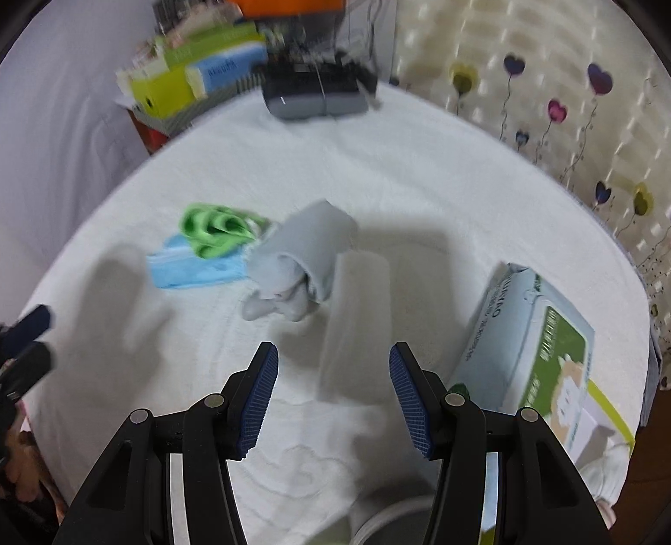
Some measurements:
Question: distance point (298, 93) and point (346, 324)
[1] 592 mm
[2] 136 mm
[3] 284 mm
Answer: 3

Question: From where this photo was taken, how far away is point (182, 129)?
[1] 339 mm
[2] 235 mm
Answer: 1

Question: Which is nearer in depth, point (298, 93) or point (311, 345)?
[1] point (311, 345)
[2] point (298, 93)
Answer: 1

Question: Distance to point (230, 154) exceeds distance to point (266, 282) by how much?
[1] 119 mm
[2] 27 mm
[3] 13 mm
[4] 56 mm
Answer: 1

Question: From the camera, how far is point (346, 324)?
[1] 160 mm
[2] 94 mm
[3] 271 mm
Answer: 1

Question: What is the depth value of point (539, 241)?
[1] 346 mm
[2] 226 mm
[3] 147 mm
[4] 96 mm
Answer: 2

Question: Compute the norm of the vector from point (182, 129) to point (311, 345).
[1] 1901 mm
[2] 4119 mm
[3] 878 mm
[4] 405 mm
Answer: 4

